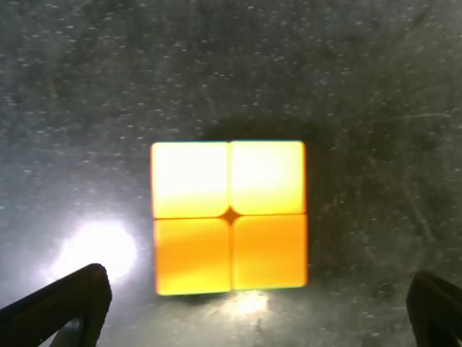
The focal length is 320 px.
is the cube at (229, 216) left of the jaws yep
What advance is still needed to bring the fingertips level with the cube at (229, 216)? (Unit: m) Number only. 0.013
